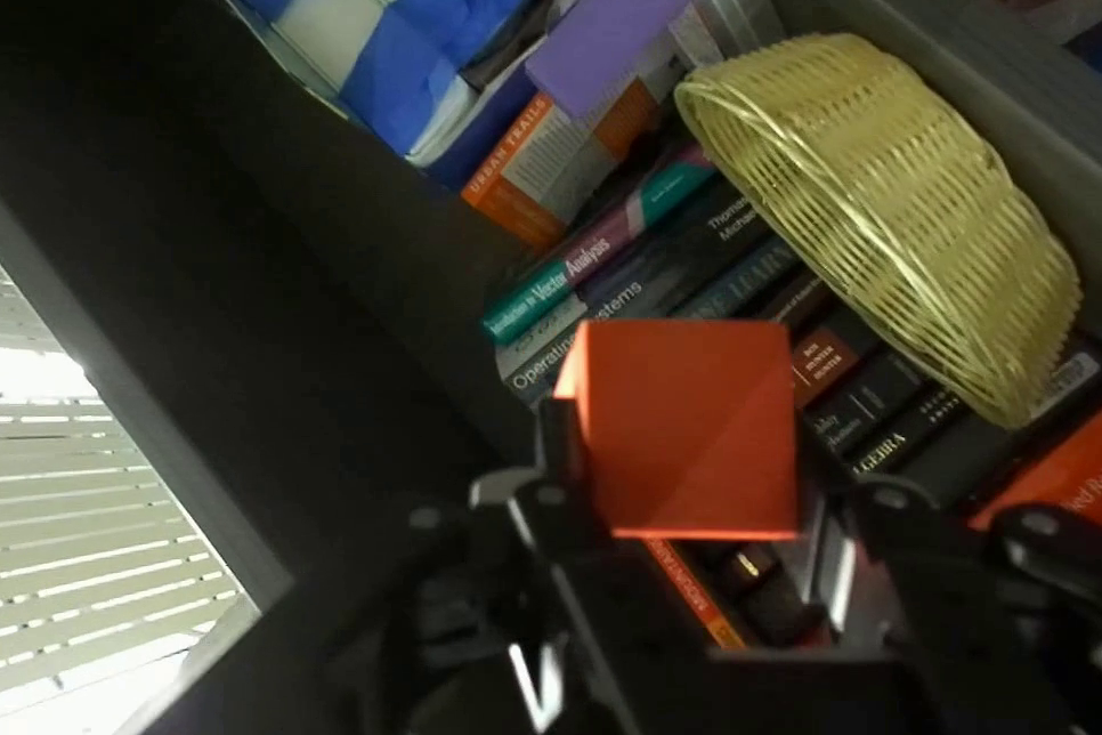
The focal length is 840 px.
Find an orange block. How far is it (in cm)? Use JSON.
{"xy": [680, 384], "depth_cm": 14.8}
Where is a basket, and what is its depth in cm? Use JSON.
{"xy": [836, 142], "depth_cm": 31.5}
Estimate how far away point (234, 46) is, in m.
0.81
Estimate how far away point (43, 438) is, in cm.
437.2
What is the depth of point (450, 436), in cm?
66.3
